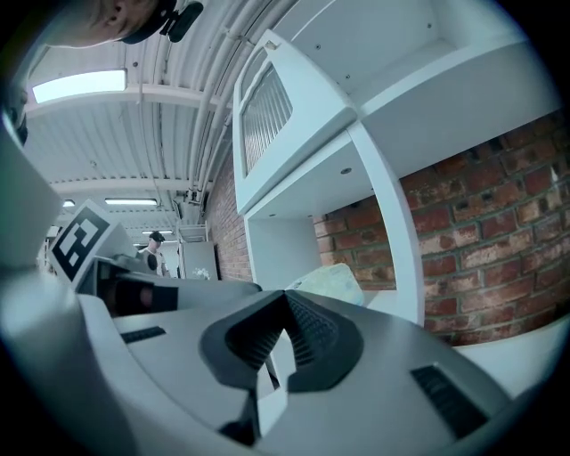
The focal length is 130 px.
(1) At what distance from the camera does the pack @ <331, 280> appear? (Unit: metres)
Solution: 0.231 meters.
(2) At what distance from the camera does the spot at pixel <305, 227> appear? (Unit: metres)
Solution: 0.408 meters.
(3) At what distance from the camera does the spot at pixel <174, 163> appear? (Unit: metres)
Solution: 1.896 meters.
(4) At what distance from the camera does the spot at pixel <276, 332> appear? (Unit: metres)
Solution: 0.088 meters.
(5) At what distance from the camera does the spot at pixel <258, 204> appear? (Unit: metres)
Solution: 0.253 meters.
